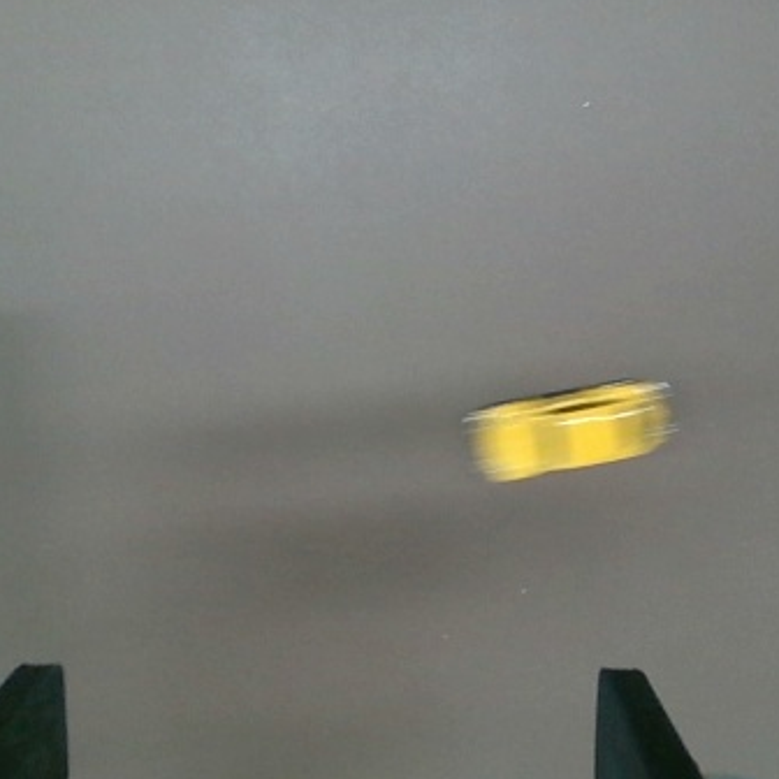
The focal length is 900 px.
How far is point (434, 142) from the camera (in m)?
0.54
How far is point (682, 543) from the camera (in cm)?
57.5
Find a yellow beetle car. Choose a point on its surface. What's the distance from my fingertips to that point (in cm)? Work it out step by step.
Where the fingertips would meet: pixel (335, 683), depth ≈ 16.4 cm
Yellow beetle car: pixel (613, 420), depth ≈ 54.7 cm
Forward = object depth - fingertip depth = 54.7 - 16.4 = 38.3 cm
Right of the fingertips ≈ 14.5 cm
Down from the fingertips ≈ -1.5 cm
Total distance = √(forward² + right² + down²) = √(38.3² + 14.5² + (-1.5)²) = 41.0 cm
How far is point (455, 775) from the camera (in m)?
0.60
